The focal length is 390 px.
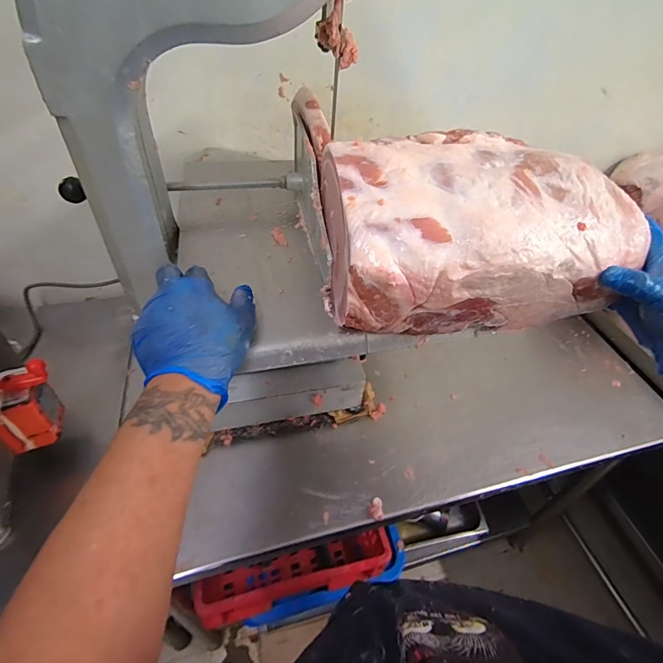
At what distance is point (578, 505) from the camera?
58.93 inches

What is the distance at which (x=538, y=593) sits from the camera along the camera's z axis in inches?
53.89

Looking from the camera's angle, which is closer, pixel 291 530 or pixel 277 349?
pixel 277 349

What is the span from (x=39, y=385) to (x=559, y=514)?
153.4cm

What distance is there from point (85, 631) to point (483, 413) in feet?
2.284

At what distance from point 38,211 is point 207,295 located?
2.153 feet

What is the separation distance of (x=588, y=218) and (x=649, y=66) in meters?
0.973

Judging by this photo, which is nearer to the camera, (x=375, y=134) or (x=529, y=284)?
(x=529, y=284)

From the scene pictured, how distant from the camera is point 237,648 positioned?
3.938ft

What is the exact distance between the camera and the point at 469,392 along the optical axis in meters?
0.808

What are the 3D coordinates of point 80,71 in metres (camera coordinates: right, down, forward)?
(-0.210, -0.219, 0.314)

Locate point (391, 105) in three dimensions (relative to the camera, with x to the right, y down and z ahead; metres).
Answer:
(0.130, -0.484, 0.787)

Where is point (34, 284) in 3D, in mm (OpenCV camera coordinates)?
(-640, -107, 856)

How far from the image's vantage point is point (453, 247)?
315 millimetres

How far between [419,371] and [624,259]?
1.638 ft

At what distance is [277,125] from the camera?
75.0 centimetres

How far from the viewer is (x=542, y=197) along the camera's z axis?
32.9 centimetres

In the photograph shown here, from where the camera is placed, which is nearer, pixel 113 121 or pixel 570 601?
pixel 113 121

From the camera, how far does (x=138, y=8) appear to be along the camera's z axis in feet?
0.961

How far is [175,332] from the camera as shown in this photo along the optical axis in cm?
33.9

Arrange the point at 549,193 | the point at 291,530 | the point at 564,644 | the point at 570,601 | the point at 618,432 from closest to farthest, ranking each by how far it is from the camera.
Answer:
the point at 564,644, the point at 549,193, the point at 291,530, the point at 618,432, the point at 570,601

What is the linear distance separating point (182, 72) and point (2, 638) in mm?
759

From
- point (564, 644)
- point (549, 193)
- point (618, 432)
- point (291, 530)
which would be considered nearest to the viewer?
point (564, 644)
